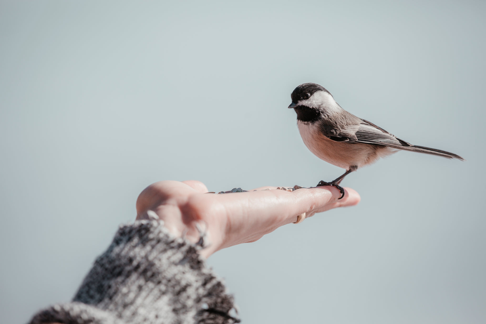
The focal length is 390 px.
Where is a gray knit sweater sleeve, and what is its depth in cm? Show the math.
Location: (145, 284)
Edges: (34, 315), (218, 278)
Size in pixels = sqrt((218 - 34)^2 + (315 - 278)^2) = 188 px
Physical size: about 12.5 cm
Distance from the camera = focal length * physical size / size in pixels = 390 * 12.5 / 188 = 25.9 cm
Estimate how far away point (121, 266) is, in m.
0.26
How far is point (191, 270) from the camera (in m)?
0.26
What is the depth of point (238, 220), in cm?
32.8
